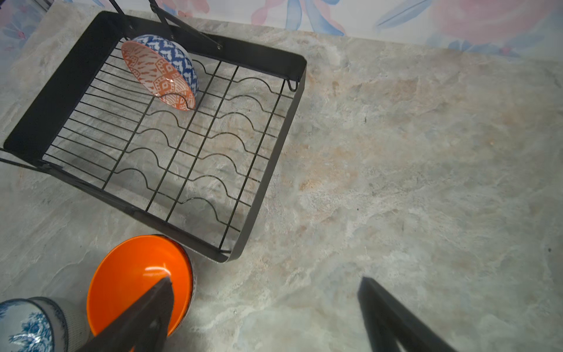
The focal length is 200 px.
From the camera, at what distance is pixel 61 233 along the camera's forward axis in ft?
1.090

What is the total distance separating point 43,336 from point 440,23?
669 mm

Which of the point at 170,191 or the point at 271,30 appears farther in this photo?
the point at 271,30

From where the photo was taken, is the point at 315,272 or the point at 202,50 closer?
the point at 315,272

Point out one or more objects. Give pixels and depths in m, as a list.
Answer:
- red-orange-and-white patterned bowl (158, 76): 0.346 m
- plain orange bowl (134, 283): 0.251 m

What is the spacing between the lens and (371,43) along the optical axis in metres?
0.358

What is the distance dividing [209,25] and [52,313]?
0.506 m

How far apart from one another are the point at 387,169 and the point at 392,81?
150 mm

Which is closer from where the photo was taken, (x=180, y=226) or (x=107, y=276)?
(x=107, y=276)

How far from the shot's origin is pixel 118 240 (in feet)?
1.041

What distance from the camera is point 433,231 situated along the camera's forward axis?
267mm

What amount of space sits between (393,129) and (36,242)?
24.36 inches

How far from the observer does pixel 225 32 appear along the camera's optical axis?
1.333 ft

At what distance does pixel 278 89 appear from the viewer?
0.334 meters

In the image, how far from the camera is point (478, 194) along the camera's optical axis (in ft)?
0.891

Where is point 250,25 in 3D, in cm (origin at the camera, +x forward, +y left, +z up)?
(40.6, 3.3, 29.0)

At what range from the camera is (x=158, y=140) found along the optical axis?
356 mm

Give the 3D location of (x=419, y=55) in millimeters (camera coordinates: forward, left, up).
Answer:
(339, -265, 195)
